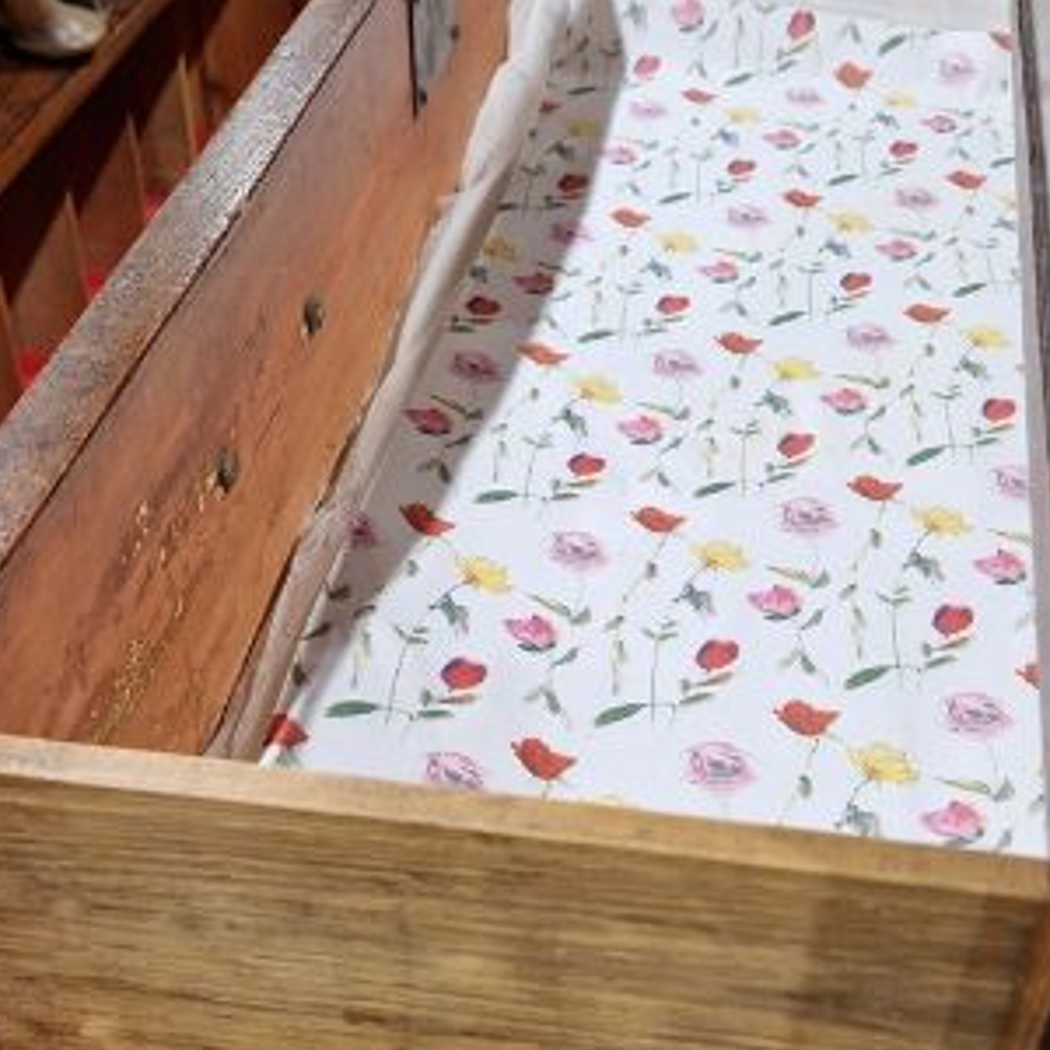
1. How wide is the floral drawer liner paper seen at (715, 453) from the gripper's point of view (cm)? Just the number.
36.3
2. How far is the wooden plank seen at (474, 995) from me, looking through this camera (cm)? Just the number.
80.2
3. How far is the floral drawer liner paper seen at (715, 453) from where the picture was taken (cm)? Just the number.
130.8
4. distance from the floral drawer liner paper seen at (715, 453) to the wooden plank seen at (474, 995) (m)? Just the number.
0.573
